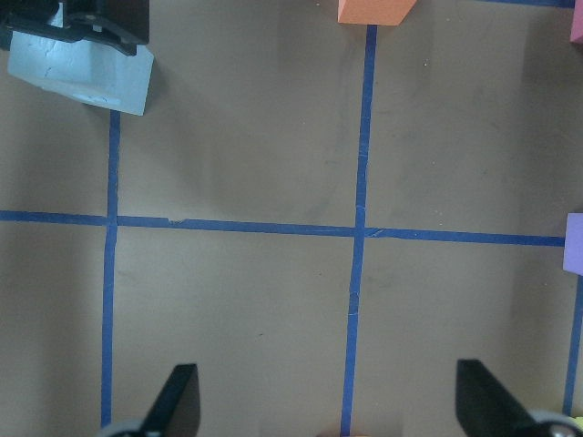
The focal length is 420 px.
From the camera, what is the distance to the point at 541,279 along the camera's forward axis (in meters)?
0.44

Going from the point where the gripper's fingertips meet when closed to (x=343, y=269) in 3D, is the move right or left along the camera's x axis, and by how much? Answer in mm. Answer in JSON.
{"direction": "right", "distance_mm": 39}

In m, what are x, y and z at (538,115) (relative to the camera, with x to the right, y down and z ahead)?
(0.246, -0.104, 0.423)

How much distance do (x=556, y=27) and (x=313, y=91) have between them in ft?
0.82

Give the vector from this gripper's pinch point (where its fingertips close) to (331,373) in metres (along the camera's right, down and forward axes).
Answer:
(0.027, 0.102, 0.275)

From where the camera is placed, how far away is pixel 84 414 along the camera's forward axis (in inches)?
16.89

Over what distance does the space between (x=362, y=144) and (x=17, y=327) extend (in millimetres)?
388

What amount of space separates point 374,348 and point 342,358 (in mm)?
35

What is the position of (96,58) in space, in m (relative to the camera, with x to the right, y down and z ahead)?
(-0.137, -0.111, 0.294)

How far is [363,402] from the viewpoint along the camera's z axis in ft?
1.44

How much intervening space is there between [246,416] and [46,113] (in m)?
0.36

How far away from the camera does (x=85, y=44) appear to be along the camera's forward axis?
0.29m

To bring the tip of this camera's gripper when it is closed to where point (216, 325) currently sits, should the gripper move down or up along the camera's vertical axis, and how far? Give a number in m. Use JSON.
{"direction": "down", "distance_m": 0.050}

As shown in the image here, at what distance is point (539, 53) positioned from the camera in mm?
418

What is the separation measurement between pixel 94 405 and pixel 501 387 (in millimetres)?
427

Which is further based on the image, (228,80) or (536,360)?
(536,360)

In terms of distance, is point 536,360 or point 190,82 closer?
point 190,82

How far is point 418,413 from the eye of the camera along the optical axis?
44.3 centimetres

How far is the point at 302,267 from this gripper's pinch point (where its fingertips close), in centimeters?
26.6

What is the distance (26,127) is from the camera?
406 millimetres

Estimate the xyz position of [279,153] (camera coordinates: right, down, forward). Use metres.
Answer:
(-0.014, -0.064, 0.416)

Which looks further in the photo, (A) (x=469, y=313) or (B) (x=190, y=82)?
(A) (x=469, y=313)

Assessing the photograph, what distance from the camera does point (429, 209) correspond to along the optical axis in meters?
0.43

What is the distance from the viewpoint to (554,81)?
421 mm

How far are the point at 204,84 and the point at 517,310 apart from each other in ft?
1.28
